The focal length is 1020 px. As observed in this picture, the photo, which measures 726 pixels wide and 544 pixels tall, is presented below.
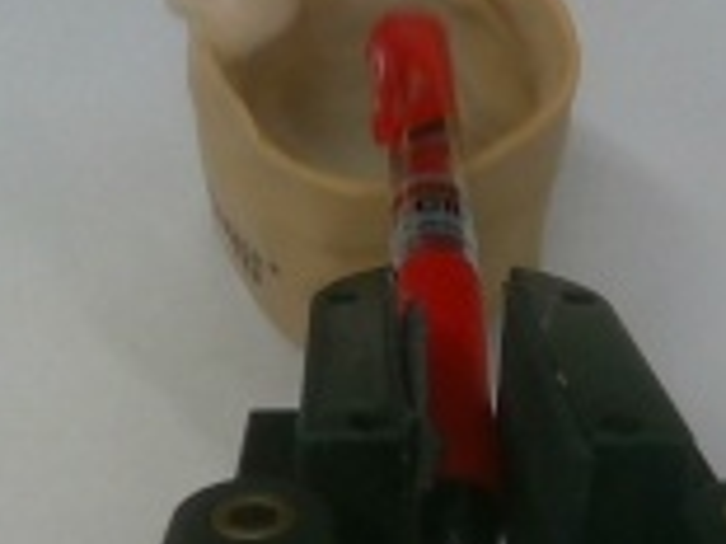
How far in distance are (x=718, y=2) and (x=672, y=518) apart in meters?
0.253

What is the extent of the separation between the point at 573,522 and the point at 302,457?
2.1cm

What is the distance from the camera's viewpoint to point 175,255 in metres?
0.255

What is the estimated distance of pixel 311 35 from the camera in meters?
0.234

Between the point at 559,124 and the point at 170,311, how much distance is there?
111 mm

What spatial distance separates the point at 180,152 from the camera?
27.1cm

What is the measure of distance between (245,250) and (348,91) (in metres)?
0.058

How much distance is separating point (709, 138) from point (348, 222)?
135 millimetres

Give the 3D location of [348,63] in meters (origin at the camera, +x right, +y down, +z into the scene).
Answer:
(-0.003, -0.050, 0.247)

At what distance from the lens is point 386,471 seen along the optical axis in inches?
3.05

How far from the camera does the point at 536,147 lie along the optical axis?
0.580ft

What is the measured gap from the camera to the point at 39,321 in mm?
246

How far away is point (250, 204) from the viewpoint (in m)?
0.192

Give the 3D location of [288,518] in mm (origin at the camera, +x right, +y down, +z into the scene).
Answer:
(-5, 17, 71)

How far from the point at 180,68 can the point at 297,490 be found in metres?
0.229

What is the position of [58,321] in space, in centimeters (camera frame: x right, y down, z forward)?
(-7.4, 1.2, 24.6)

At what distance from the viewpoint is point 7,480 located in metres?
0.225

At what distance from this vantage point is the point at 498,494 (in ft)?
0.302
